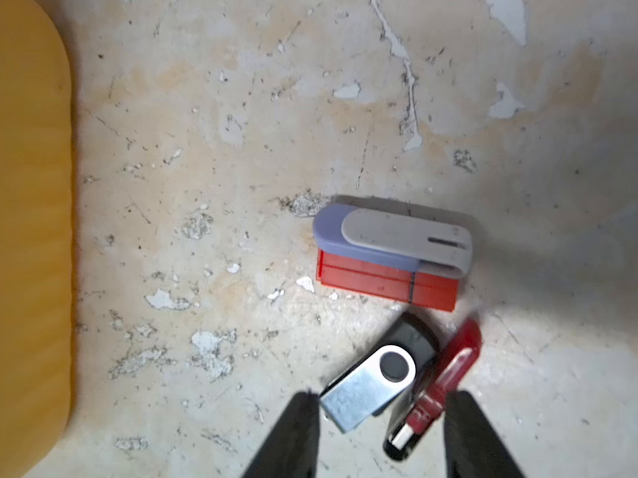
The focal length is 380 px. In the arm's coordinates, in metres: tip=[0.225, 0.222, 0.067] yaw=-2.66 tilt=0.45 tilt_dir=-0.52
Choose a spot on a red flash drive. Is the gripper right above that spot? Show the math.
Red flash drive: pixel (460, 353)
Going straight down, the gripper lands at: (398, 326)
Gap right in the image ≈ 0.024 m
Gap up in the image ≈ -0.007 m
Image right, in the arm's axes = (cos(yaw), sin(yaw)) = (cos(-2.66), sin(-2.66)) = (-0.886, -0.463)
Image up, in the arm's axes = (-sin(yaw), cos(yaw)) = (0.463, -0.886)
Move = gap right × image right + gap up × image up = 0.024 × (-0.886, -0.463) + (-0.007) × (0.463, -0.886) = (-0.025, -0.005) m
Target = tip + move = (0.225, 0.222) + (-0.025, -0.005) = (0.200, 0.217) m
Length of the move = √((-0.025)² + (-0.005)²) = 0.025 m
Lined up (within 0.02 m)? 0.025 ≥ 0.02, so no
